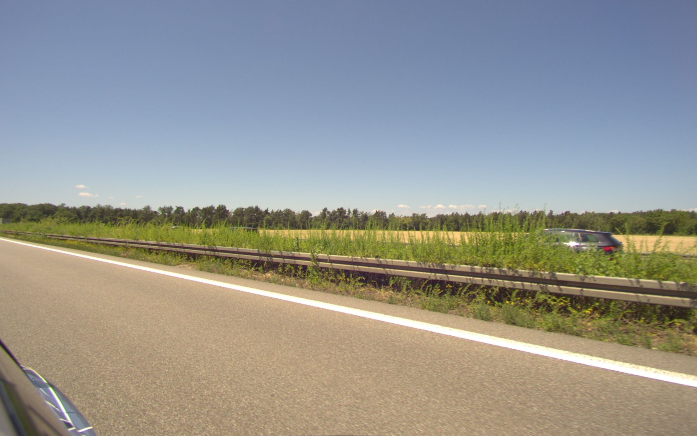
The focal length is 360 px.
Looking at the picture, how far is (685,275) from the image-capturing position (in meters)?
4.43

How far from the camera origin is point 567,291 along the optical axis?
5173 millimetres

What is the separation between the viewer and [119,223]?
21476 mm

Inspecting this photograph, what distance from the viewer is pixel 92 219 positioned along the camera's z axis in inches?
822

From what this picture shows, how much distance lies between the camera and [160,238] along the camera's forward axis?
14690 millimetres

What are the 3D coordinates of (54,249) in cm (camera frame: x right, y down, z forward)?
(-1696, 188, 2126)

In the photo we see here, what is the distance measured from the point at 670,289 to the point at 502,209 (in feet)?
8.70

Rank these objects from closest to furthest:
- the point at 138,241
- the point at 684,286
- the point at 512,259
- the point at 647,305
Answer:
1. the point at 684,286
2. the point at 647,305
3. the point at 512,259
4. the point at 138,241

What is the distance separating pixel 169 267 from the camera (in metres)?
11.9

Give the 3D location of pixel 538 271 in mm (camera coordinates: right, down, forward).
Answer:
(2965, 806, 5493)

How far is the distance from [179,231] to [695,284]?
1555cm

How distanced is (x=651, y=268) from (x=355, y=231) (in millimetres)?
5416

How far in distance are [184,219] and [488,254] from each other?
12596 millimetres

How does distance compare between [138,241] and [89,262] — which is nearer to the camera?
[89,262]

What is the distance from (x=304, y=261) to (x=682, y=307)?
6.77 m

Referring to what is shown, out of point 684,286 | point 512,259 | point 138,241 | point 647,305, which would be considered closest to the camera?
point 684,286

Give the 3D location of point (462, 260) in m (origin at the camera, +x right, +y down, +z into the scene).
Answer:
(2.11, 0.76, 6.42)

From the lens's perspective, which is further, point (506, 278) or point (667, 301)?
point (506, 278)

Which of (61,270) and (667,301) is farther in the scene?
(61,270)

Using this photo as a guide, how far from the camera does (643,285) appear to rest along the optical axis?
4.65 m

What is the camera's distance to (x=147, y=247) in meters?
15.2

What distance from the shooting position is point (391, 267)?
7.31 meters

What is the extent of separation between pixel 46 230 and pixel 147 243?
2068cm
